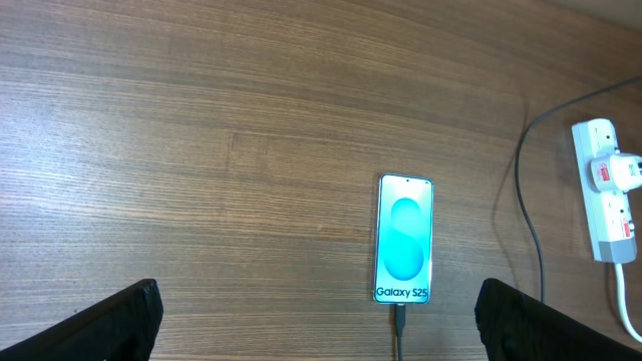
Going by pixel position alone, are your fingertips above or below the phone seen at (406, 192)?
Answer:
below
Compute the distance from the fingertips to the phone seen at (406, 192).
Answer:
0.307 m
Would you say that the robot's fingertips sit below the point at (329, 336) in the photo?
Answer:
no
